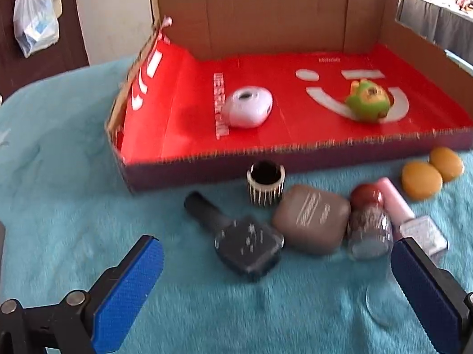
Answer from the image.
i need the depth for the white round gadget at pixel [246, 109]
~25.7 centimetres
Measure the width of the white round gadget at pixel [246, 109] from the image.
~4.8 centimetres
